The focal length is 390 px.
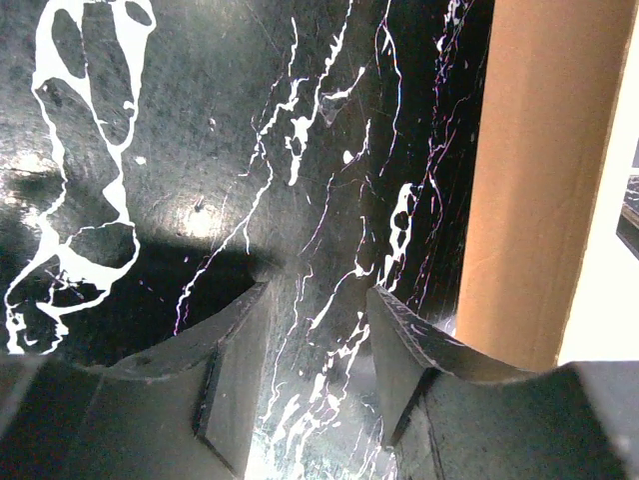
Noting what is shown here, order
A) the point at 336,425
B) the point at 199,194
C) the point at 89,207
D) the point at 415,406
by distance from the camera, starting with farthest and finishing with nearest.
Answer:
1. the point at 336,425
2. the point at 199,194
3. the point at 89,207
4. the point at 415,406

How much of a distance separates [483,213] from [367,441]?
0.538 feet

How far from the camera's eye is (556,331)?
14.1 centimetres

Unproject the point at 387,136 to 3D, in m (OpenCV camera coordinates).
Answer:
(0.033, -0.053, 0.193)

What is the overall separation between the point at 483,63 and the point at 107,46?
23.9cm

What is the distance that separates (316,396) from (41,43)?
171 millimetres

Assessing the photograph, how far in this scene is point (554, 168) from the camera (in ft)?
0.439

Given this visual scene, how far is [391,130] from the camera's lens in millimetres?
195

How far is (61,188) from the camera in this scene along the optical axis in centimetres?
9.6

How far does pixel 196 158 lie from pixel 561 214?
124 mm

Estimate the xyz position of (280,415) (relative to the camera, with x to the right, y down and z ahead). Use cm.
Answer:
(-1.8, 7.7, 17.4)

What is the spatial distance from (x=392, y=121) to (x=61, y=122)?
145mm

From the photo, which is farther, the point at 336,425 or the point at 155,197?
the point at 336,425

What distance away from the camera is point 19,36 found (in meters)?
0.085

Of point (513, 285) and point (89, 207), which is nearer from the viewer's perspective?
point (89, 207)

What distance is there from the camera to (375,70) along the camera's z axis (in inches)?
6.96

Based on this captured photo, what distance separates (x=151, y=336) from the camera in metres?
0.121

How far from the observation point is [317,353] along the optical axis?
18.5 centimetres

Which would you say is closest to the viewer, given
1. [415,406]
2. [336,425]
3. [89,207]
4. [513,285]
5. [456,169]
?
[415,406]

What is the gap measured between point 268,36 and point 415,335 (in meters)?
0.108

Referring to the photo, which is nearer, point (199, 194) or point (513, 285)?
point (199, 194)

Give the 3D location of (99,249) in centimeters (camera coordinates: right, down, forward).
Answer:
(-6.0, 0.2, 10.5)

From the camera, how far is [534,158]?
0.138m
